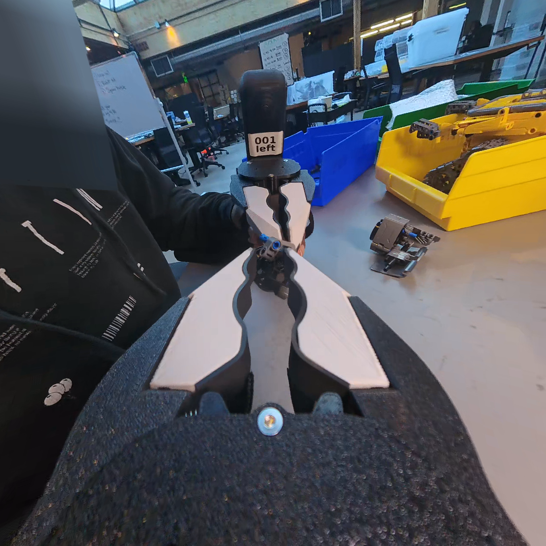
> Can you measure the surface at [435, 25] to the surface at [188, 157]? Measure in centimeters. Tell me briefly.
distance from the surface at [435, 25] to the surface at [188, 157] is roughly 410.8 centimeters
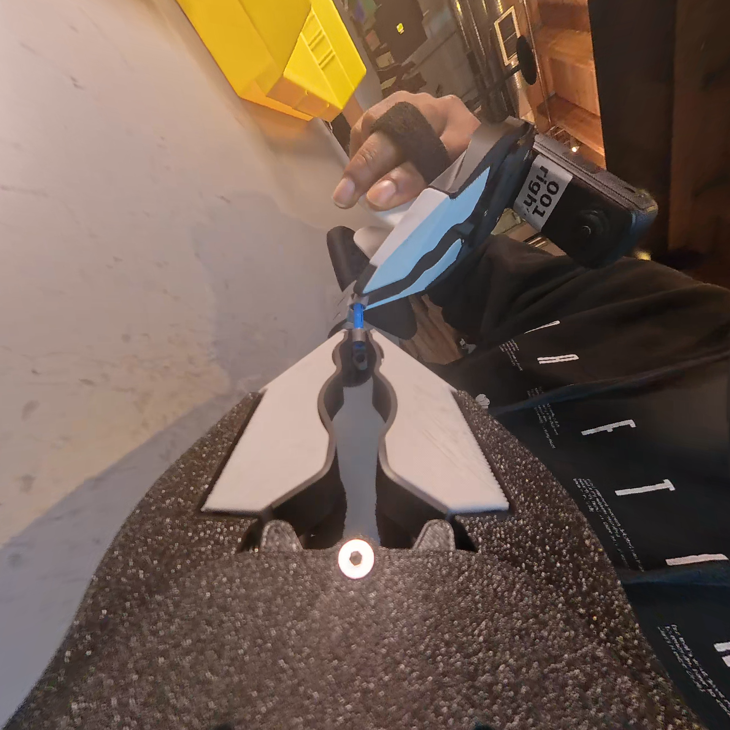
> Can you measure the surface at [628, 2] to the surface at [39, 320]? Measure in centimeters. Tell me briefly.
distance from the surface at [628, 2] to the surface at [39, 320] is roughly 462.8 centimeters
